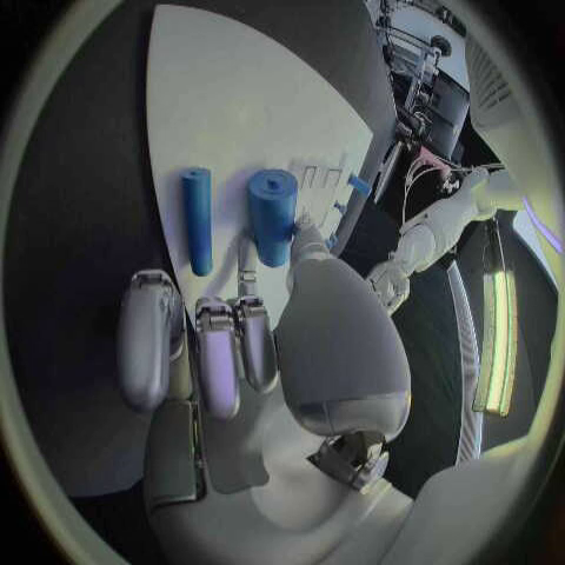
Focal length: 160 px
1. Is it the case that the spot at (185, 160) lies farther from the camera than the spot at (206, 250)? Reply YES or NO.
NO
2. Quick one: the thinner blue rod near (197, 218) or the spot at (215, 227), which is farther out from the camera?
spot at (215, 227)
3. Can you tell me whether the spot at (238, 217) or the spot at (271, 132) is closer to the camera?
spot at (271, 132)
4. Please compare the spot at (247, 179) and the spot at (326, 118) and say which is nearer to the camera.
spot at (247, 179)
5. how far between the spot at (326, 118) and the thinner blue rod near (197, 218)
[mm]
145
